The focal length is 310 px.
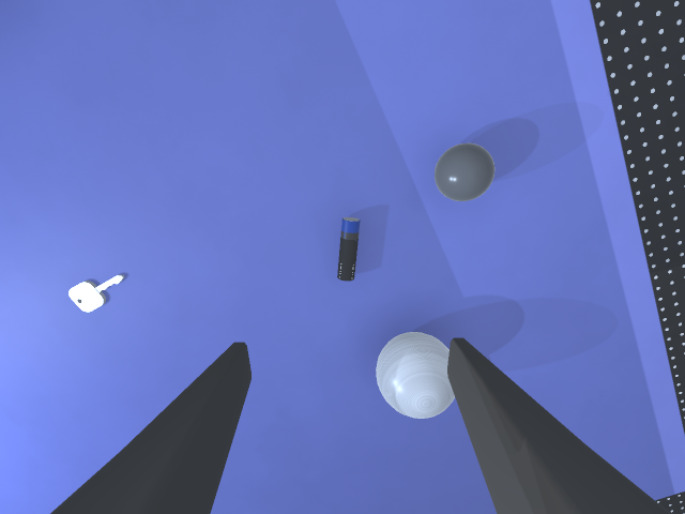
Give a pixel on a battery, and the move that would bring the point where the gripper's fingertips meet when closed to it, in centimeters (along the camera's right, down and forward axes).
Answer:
[348,248], offset (0.3, -4.0, 14.1)

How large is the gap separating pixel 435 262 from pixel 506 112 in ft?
0.402

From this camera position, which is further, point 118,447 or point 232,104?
point 118,447

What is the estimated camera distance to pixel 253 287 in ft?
0.896

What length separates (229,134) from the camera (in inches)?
9.18

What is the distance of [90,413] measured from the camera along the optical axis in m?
0.318

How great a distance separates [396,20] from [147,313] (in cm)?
30.4

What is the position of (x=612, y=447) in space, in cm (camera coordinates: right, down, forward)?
(28.5, 20.0, 33.1)

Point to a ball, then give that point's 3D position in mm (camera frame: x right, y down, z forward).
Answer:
[465,171], at (79, -55, 204)

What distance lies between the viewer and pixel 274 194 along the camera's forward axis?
0.247 metres

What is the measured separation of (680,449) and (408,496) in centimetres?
29.1

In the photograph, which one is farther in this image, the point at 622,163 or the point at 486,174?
the point at 622,163

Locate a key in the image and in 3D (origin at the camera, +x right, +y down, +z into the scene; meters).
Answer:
[91,293], at (-0.217, 0.032, 0.272)

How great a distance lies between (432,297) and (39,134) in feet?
1.089

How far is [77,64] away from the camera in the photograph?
219 mm

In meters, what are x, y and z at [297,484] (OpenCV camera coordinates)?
(-0.051, 0.253, 0.350)

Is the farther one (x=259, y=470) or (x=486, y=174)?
(x=259, y=470)

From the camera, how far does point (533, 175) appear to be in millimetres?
242

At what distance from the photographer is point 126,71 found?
22.0 cm

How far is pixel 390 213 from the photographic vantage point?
252 mm
